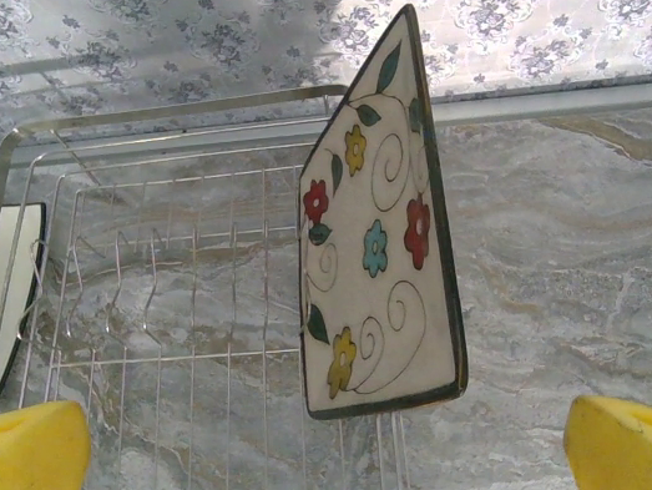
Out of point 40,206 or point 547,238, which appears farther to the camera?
point 40,206

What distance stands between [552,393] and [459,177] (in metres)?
0.203

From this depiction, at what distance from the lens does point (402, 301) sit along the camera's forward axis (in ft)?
0.860

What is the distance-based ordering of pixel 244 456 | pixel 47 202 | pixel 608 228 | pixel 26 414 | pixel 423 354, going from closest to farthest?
1. pixel 26 414
2. pixel 423 354
3. pixel 244 456
4. pixel 608 228
5. pixel 47 202

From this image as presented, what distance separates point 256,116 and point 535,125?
282mm

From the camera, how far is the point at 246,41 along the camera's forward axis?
16.64 inches

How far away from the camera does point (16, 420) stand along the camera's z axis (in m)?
0.081

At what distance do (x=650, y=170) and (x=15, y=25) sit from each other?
0.565 m

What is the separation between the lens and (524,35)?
0.427 meters

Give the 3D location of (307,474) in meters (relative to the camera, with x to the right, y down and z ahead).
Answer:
(-0.015, 0.183, 0.389)

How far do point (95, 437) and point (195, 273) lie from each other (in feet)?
0.538

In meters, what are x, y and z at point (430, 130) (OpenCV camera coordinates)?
(0.050, -0.055, 0.233)

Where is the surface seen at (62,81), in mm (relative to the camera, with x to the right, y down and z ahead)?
(-253, -157, 460)

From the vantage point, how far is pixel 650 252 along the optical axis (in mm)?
415

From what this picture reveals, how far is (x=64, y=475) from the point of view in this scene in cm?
8.7

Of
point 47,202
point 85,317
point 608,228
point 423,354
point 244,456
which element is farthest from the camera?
point 47,202

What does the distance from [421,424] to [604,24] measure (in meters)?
0.373

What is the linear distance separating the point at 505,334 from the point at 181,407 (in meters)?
0.282

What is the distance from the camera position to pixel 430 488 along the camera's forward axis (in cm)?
37.5

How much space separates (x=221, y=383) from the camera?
0.422 metres

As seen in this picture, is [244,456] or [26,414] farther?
[244,456]

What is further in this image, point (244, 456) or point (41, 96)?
point (41, 96)

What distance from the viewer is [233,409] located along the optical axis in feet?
1.357
